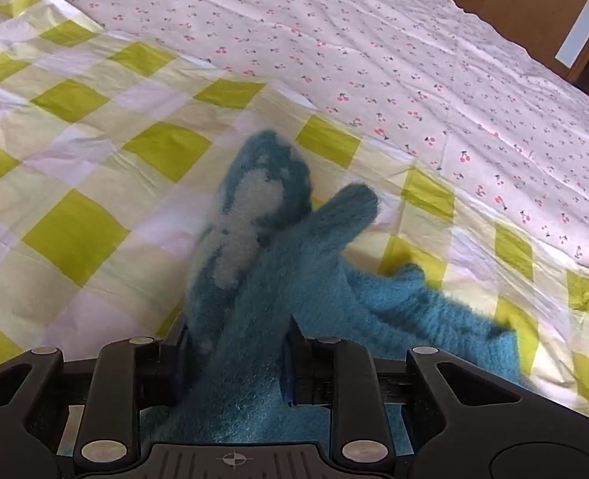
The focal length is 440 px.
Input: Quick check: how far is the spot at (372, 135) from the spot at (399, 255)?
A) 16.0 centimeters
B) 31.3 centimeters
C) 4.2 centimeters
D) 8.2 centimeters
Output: A)
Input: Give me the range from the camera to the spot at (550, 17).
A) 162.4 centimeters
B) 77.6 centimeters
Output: A)
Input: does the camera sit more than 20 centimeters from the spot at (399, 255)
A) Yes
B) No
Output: A)
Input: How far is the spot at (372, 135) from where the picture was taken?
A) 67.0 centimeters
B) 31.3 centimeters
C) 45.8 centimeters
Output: C)
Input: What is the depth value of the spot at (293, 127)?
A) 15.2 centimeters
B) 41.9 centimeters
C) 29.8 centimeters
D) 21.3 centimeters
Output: B)
